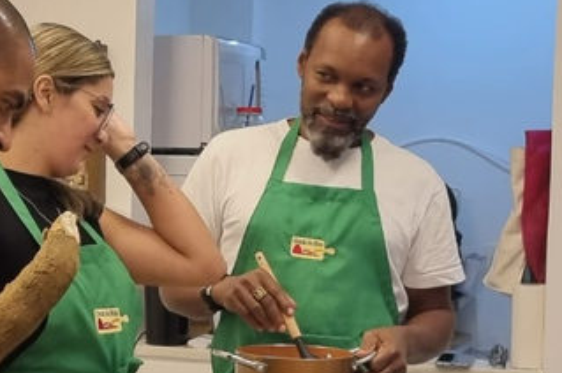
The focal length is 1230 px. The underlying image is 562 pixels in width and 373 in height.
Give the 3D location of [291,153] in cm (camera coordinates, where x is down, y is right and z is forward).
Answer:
(-8, 2, 292)

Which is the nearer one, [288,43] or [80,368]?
[80,368]

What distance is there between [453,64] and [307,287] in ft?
11.8

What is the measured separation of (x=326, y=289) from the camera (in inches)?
108

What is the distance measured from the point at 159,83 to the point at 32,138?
7.63ft

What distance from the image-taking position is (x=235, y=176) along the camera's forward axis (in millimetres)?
2928

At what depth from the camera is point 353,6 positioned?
2892 mm

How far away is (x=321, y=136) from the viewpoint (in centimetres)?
288

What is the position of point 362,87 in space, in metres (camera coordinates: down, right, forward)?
(-0.23, 0.19, 2.86)

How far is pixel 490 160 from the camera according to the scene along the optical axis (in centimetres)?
612

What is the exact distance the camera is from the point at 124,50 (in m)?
3.72

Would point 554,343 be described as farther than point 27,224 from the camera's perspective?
Yes

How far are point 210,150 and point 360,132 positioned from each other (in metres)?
0.36

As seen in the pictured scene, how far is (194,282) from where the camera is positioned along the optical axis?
2521 mm

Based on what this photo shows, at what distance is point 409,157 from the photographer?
297 centimetres

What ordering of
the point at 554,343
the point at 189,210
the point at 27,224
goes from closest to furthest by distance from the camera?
1. the point at 27,224
2. the point at 189,210
3. the point at 554,343

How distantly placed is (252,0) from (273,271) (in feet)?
11.9

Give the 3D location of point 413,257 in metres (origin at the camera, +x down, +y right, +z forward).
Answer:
(0.17, 0.31, 2.89)

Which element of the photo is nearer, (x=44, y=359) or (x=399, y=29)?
(x=44, y=359)

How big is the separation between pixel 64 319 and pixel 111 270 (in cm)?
17

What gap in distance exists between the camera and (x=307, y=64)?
290 centimetres

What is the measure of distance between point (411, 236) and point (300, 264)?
0.29 metres

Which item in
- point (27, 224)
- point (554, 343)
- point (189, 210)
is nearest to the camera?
point (27, 224)
